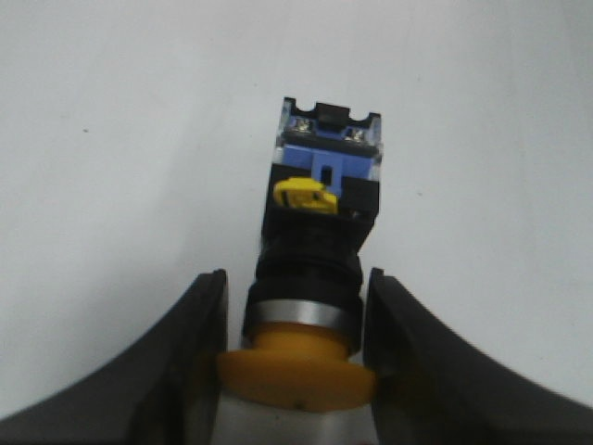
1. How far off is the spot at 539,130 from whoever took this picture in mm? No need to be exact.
183 mm.
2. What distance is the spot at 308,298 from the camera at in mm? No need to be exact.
103 mm.
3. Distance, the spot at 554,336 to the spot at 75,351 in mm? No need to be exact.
137 mm.
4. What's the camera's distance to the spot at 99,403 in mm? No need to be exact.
63 mm.
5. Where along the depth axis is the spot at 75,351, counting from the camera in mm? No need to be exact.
120 mm.
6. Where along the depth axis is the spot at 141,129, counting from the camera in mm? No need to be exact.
159 mm.
